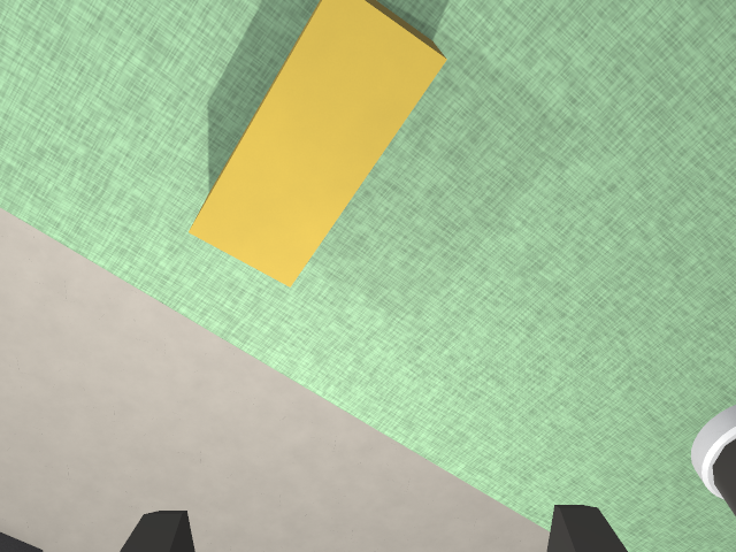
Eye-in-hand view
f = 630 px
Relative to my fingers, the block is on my left.
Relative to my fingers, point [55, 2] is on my left.
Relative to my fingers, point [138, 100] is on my left.
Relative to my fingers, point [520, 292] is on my right.
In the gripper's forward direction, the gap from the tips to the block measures twenty-four centimetres.
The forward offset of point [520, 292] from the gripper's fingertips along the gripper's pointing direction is thirty-one centimetres.
